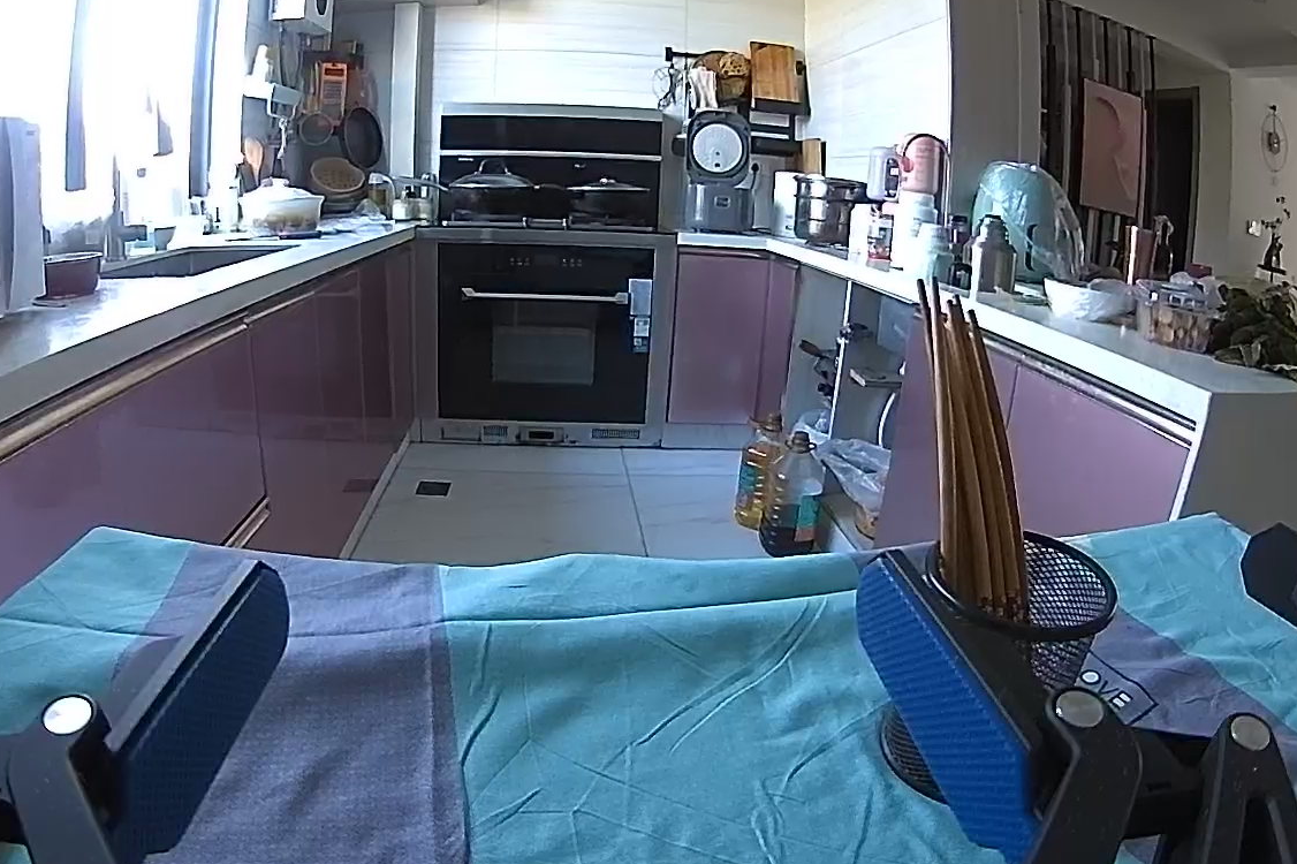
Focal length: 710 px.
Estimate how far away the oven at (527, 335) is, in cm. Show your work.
Actual size ≈ 85.6 cm
Edge pixels: (429, 333), (667, 339)
Apparent size = √((667 - 429)² + (339 - 333)²) = 238 px
Depth = focal length × actual size / apparent size = 710 × 85.6 / 238 = 255.4 cm
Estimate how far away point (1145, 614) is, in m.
0.332
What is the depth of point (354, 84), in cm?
268.3
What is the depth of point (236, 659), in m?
0.089
